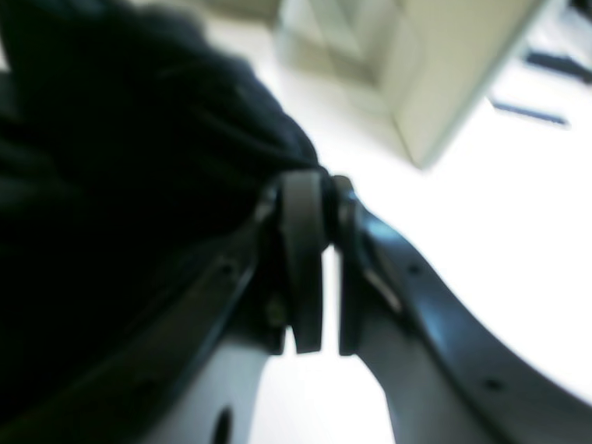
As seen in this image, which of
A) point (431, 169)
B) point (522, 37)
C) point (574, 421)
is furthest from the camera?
point (431, 169)

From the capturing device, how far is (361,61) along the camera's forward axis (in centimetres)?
64.9

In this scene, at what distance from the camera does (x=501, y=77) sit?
0.423 m

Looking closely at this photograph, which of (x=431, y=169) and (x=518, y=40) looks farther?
(x=431, y=169)

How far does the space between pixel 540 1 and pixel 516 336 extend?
0.304 metres

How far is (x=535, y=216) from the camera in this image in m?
0.533

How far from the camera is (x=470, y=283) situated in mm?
409

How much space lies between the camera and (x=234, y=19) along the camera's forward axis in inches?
24.95

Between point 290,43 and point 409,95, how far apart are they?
0.701 ft

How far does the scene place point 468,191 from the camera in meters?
0.523

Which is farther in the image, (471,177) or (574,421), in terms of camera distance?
(471,177)

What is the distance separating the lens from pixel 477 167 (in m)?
0.573

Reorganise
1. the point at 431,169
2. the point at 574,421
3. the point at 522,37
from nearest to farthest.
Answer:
the point at 574,421 → the point at 522,37 → the point at 431,169

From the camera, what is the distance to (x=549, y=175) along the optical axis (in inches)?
24.76

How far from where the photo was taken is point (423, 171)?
514 millimetres

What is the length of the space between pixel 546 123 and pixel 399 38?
38.3cm

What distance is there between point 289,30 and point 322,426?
587 millimetres

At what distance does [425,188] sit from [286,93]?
20.9 cm

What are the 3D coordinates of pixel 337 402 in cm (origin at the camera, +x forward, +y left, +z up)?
(28.2, -2.8, -12.2)

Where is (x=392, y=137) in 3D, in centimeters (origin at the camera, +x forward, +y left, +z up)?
(54.4, -12.4, 10.8)

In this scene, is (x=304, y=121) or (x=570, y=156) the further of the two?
(x=570, y=156)

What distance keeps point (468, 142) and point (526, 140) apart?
0.505 ft

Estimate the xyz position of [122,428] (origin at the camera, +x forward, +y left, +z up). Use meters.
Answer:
(0.050, 0.020, -0.024)
